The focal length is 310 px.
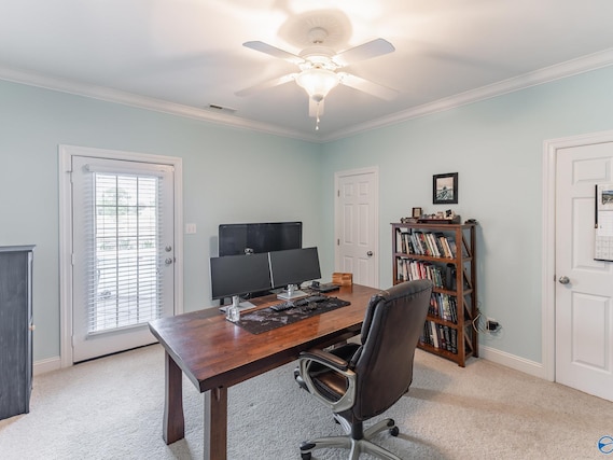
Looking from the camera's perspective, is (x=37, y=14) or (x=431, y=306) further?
(x=431, y=306)

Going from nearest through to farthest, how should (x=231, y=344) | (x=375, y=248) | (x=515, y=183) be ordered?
1. (x=231, y=344)
2. (x=515, y=183)
3. (x=375, y=248)

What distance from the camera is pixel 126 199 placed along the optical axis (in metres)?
3.14

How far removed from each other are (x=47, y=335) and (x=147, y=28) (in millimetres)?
2658

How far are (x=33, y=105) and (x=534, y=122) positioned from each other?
4.19 meters

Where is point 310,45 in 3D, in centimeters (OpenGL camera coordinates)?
(3, 123, -210)

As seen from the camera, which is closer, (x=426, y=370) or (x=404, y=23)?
(x=404, y=23)

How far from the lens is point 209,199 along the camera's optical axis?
3.68 meters

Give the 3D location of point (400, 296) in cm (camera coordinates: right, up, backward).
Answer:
(44, -31, -143)

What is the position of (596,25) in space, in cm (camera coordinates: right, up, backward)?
(177, 125, -184)

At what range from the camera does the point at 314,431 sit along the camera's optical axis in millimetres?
2013

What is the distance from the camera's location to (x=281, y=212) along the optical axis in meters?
4.29

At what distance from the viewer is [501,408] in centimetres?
217

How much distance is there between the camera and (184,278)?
353cm

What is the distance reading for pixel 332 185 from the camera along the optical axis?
177 inches

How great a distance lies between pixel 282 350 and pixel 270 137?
3166mm

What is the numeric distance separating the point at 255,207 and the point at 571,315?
3.34 meters

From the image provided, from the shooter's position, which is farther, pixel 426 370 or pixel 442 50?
pixel 426 370

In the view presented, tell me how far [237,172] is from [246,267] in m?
1.89

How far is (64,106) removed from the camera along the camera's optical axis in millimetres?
2855

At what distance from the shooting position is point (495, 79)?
261cm

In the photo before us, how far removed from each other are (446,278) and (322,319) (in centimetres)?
153

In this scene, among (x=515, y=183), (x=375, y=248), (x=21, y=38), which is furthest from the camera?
(x=375, y=248)
